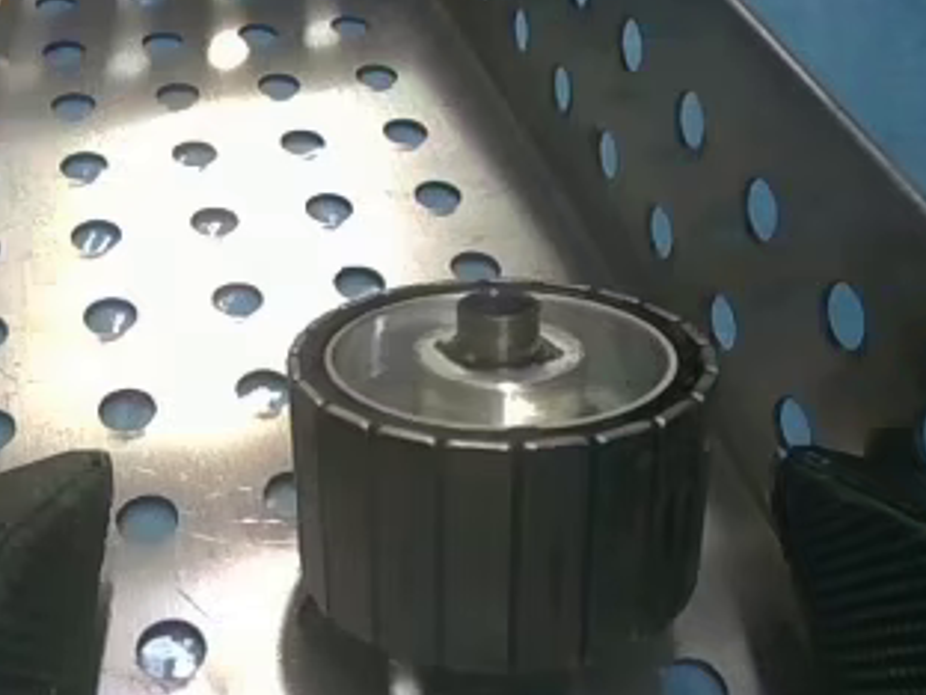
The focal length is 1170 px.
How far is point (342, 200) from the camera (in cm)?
15.6
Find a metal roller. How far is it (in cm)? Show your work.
Pixel: (497, 473)
Endpoints: (293, 465), (705, 493)
Size in pixels = √((705 - 293)² + (493 - 465)²) = 413 px
Actual size ≈ 3.5 cm
Depth = focal length · actual size / size in pixels = 1170 · 3.5 / 413 = 9.9 cm
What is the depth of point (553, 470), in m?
0.090
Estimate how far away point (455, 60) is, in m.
0.179
